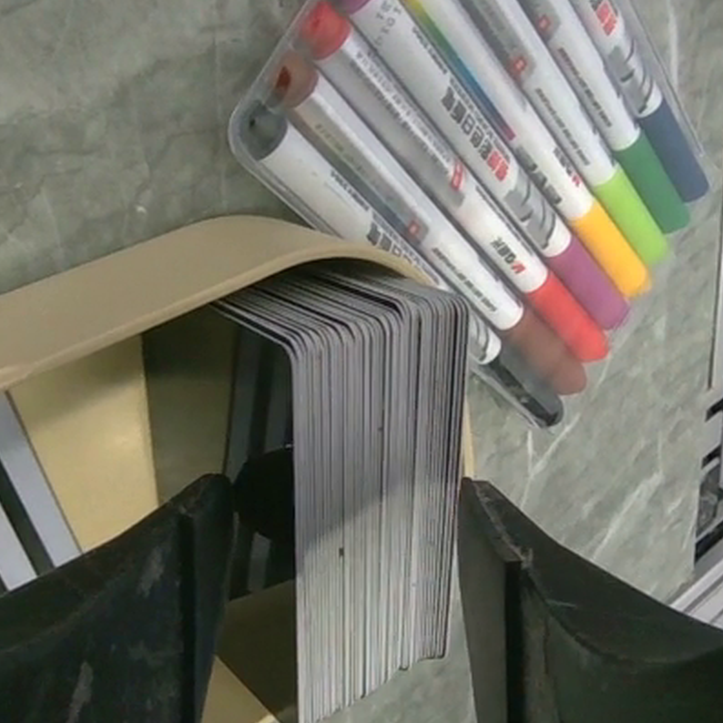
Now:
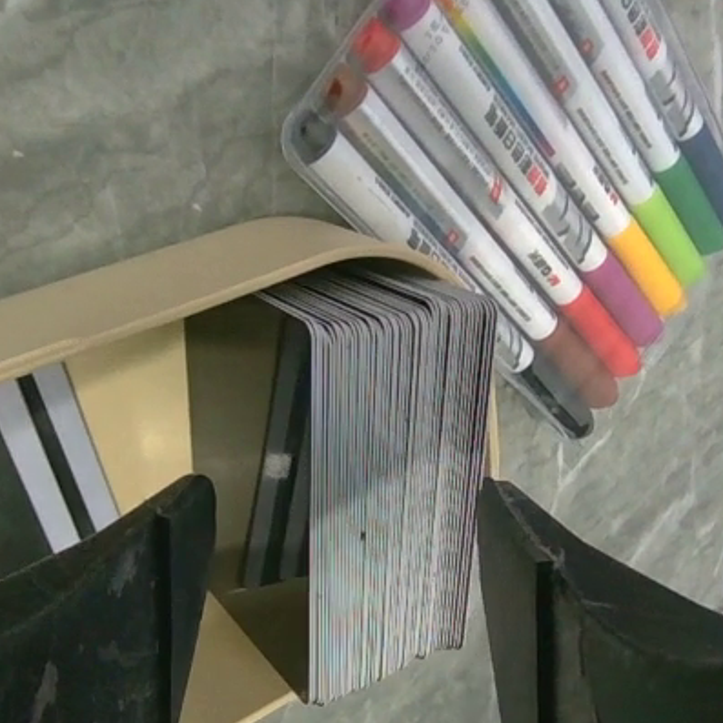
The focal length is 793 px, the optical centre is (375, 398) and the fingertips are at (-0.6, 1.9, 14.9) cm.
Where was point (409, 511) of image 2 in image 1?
[387, 518]
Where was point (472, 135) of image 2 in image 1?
[430, 121]
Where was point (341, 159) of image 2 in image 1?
[294, 153]
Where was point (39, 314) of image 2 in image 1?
out of view
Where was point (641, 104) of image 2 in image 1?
[600, 81]
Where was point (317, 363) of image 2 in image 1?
[285, 376]
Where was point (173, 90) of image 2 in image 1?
[109, 84]
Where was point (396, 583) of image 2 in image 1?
[378, 592]
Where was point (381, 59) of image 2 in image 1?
[331, 43]
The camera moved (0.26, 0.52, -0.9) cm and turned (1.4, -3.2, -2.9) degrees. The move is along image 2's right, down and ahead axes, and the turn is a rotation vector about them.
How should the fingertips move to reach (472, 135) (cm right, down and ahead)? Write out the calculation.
Same point in image 1: (430, 121)
Lens distortion: small
Corrected for the turn = (430, 121) rotated by (-1.4, 3.2, 2.9) degrees = (488, 145)
Disparity in x = 488 − 472 = 16 px
Pixels from centre = 488 − 375 = 113 px
Depth = (focal length × move right − pixels from centre × move ahead) / disparity = (793 × 0.26 − 113 × (-0.9)) / 16 = (206.18 − (-101.7)) / 16 = 307.88 / 16 = 19.2 cm
Right of the camera = (x − centre x) × depth / focal length = (472 − 375) × 19.2 / 793 = 2.3 cm
Down from the camera = (y − centre y) × depth / focal length = (135 − 398) × 19.2 / 793 = -6.4 cm
Offset = (right, down, depth) − fingertips = (2.3, -6.4, 19.2) − (-0.6, 1.9, 14.9) = (2.9, -8.3, 4.3) cm
Between the fingers? no
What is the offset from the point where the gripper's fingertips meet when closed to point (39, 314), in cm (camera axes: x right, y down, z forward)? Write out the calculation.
Same point in image 1: out of view, so can't triangulate
Estimated depth ≈ 14.5 cm
Right of the camera = (x − centre x) × depth / focal length = (39 − 375) × 14.5 / 793 = -6.1 cm
Down from the camera = (y − centre y) × depth / focal length = (314 − 398) × 14.5 / 793 = -1.5 cm
Offset = (right, down, depth) − fingertips = (-6.1, -1.5, 14.5) − (-0.6, 1.9, 14.9) = (-5.5, -3.4, -0.4) cm
Between the fingers? no
